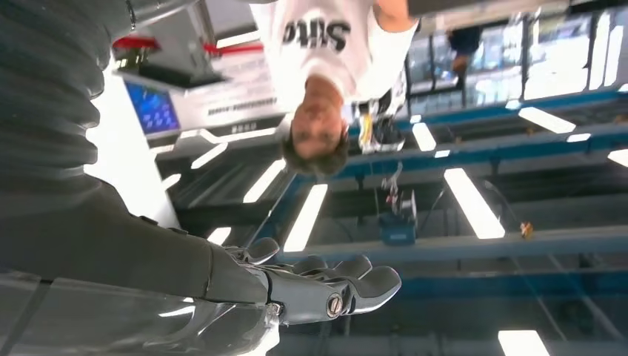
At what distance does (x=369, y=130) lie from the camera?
7.354 feet
